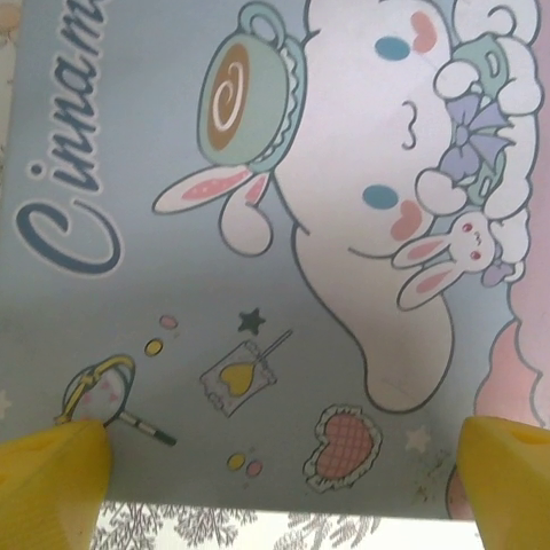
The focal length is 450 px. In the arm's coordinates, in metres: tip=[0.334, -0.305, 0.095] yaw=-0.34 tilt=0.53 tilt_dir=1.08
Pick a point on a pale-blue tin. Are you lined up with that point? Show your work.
Pale-blue tin: at (284, 229)
Going straight down, the gripper lands at: (284, 435)
Error right in the image ~ 0.001 m
Error up in the image ~ 0.046 m
Image right, in the arm's axes = (cos(yaw), sin(yaw)) = (cos(-0.34), sin(-0.34)) = (0.943, -0.333)
Image up, in the arm's axes = (-sin(yaw), cos(yaw)) = (0.333, 0.943)
Move = error right * image right + error up * image up = 0.001 * (0.943, -0.333) + 0.046 * (0.333, 0.943) = (0.016, 0.043) m
Goal = tip + move = (0.334, -0.305) + (0.016, 0.043) = (0.350, -0.262) m
Length of the move = sqrt(0.016**2 + 0.043**2) = 0.046 m
Lined up (within 0.02 m)? 0.046 >= 0.02, so no
